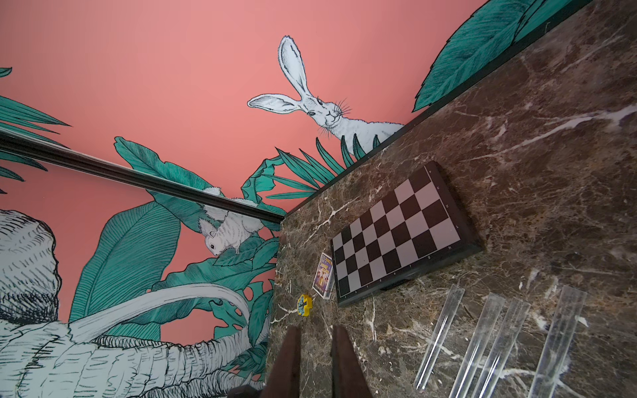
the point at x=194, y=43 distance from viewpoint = 38.3 centimetres
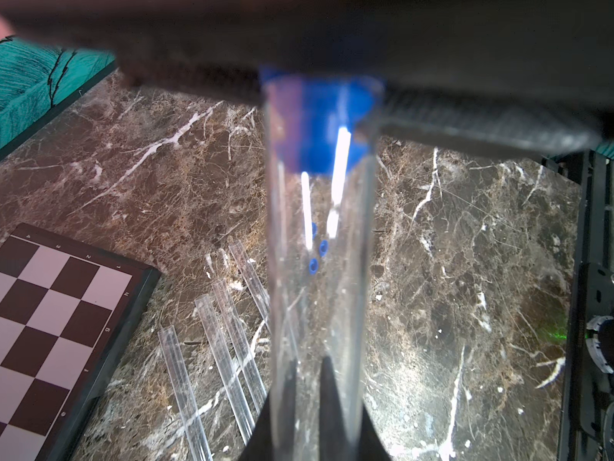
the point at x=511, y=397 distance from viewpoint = 29.4 centimetres
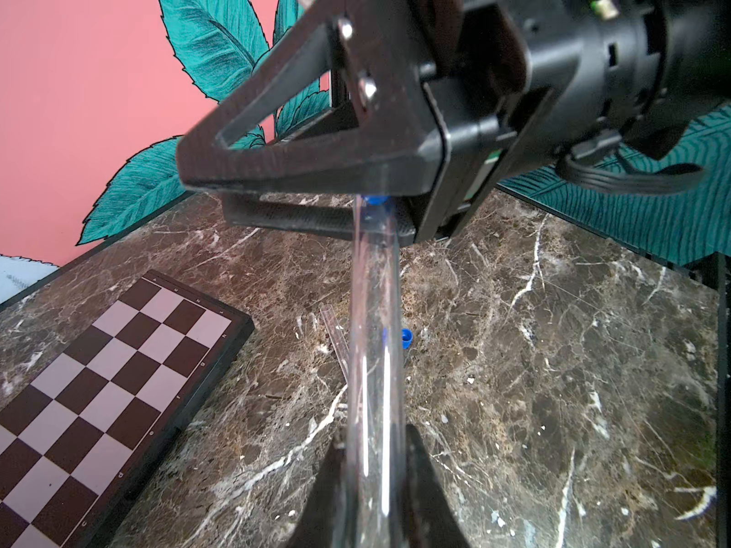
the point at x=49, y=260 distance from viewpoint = 41.4 centimetres
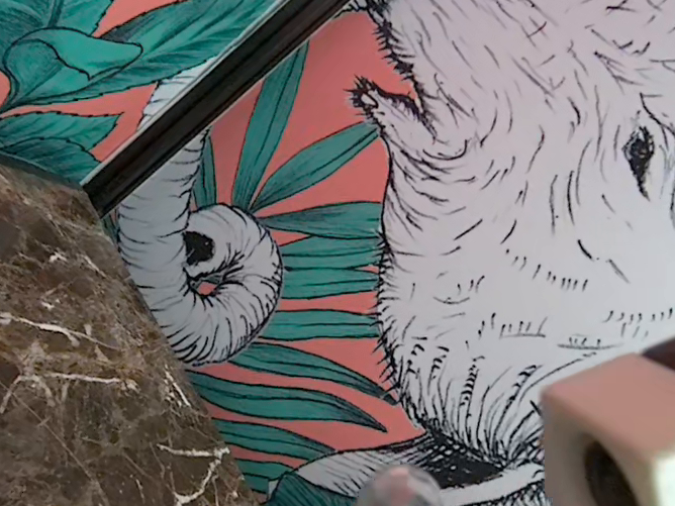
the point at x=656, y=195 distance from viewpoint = 64.1 centimetres
